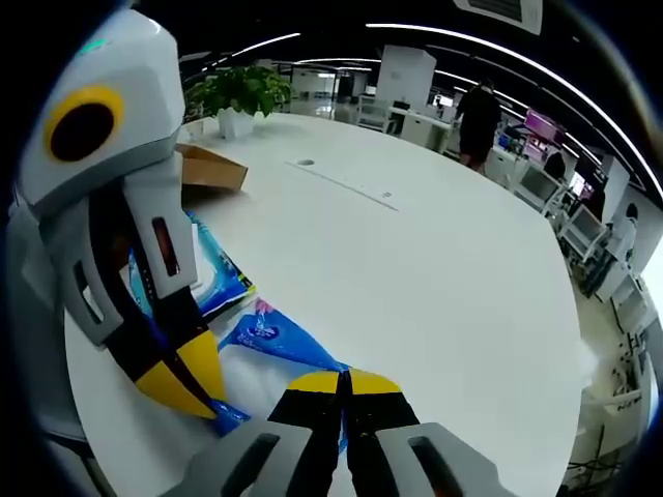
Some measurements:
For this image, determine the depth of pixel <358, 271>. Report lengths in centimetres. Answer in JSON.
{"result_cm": 25.0}
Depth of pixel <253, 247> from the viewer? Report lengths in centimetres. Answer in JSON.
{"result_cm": 25.8}
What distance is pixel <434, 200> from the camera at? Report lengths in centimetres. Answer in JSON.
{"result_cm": 41.6}
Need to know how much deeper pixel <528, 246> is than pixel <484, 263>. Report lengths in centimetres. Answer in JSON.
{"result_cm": 7.1}
